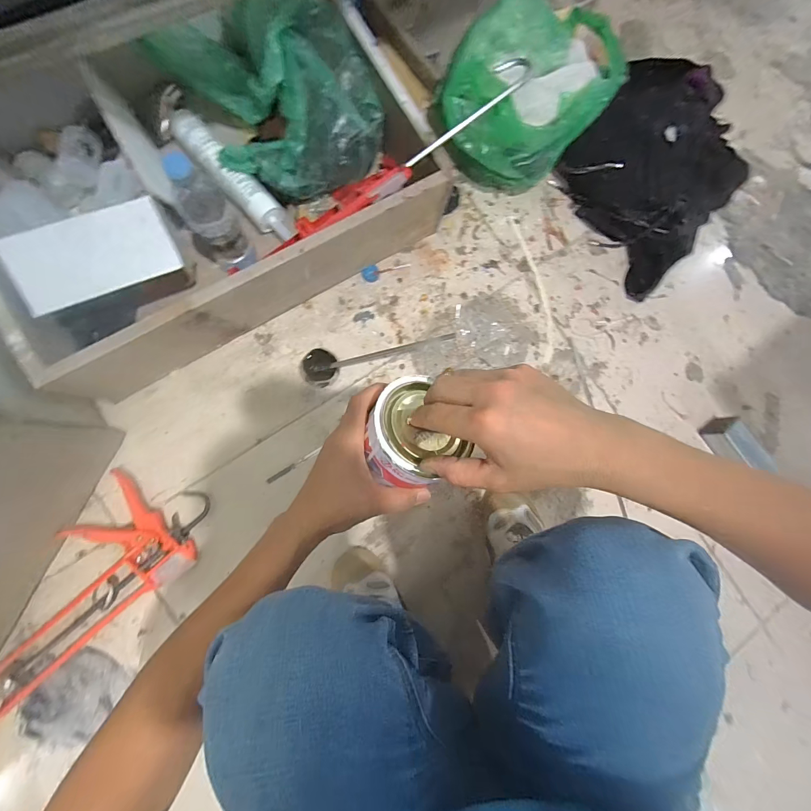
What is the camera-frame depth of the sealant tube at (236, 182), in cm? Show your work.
Edges: (172, 112), (289, 240)
Actual span across the view ~ 28.8 cm
Span in pixels = sqrt((289 - 172)**2 + (240 - 112)**2) = 173 px
Focal length ~ 370 px
Distance = focal length * actual span / span in pixels = 370 * 28.8 / 173 = 61.6 cm
